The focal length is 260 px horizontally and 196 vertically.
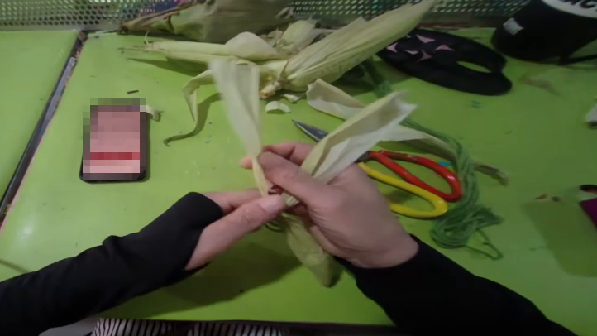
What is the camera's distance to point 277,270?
0.861 ft

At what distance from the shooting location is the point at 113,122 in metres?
0.29

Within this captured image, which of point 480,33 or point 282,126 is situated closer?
point 282,126

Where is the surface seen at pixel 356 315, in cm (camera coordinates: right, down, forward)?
(4.8, 16.8, 25.7)

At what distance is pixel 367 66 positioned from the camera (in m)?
0.49

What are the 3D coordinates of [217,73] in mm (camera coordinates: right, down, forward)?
(-43, -71, 150)

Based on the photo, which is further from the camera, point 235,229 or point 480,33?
point 480,33

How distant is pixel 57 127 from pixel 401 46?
0.57 metres

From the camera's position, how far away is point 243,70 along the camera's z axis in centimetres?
17.5

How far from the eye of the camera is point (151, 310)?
7.30 inches

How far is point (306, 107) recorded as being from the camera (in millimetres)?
428

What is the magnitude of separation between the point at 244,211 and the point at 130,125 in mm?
243

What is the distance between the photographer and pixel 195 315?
0.656 ft

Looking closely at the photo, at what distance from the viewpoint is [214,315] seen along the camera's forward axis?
8.15 inches

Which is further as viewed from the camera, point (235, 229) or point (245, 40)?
point (245, 40)

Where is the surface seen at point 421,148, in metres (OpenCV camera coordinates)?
(0.135, -0.029, 0.428)

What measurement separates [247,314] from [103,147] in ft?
0.95

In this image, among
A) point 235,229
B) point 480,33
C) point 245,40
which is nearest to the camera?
point 235,229

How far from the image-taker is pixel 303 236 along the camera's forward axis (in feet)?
0.69

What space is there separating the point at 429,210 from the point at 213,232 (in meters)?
0.27

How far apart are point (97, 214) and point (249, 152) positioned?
192mm

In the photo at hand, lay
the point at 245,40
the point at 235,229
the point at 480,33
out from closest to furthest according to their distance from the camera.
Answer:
the point at 235,229
the point at 245,40
the point at 480,33

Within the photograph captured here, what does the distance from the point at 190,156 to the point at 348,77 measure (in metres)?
0.31
